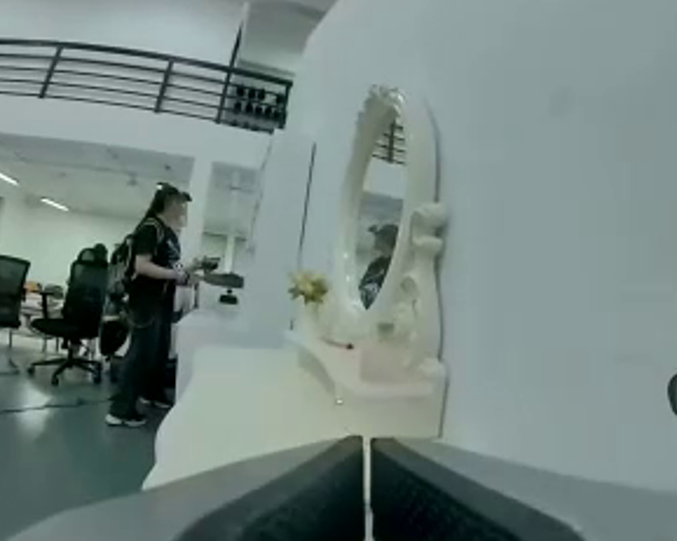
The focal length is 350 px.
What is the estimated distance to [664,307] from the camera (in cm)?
26.5

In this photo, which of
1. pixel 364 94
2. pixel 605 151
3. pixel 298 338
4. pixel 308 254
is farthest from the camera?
pixel 308 254

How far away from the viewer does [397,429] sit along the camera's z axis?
55.2 cm

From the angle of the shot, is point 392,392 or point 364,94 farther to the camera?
point 364,94

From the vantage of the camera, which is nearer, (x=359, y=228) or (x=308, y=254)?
(x=359, y=228)

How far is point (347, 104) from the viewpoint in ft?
4.829

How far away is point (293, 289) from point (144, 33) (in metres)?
4.616

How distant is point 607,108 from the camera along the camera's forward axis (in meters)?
0.340

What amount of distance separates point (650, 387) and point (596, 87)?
36.2 cm

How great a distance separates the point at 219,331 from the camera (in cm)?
177.6

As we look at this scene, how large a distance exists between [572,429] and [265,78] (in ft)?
16.021

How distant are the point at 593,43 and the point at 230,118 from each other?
14.592 feet

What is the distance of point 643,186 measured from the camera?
29.7cm

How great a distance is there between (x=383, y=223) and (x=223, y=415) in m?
0.668

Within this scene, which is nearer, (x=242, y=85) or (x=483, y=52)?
(x=483, y=52)

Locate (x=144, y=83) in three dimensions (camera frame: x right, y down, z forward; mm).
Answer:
(-2363, -2257, 3705)

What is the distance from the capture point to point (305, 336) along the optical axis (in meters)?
1.121

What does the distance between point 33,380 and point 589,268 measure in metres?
3.574

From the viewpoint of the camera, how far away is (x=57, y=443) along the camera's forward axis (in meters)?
1.559

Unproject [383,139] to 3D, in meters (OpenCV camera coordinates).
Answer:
(0.132, -0.398, 1.024)

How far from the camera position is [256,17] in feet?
14.591

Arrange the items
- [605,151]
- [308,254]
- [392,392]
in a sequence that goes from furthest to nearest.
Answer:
[308,254], [392,392], [605,151]

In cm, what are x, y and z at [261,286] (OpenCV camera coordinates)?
(-41.2, 8.7, 186.1)
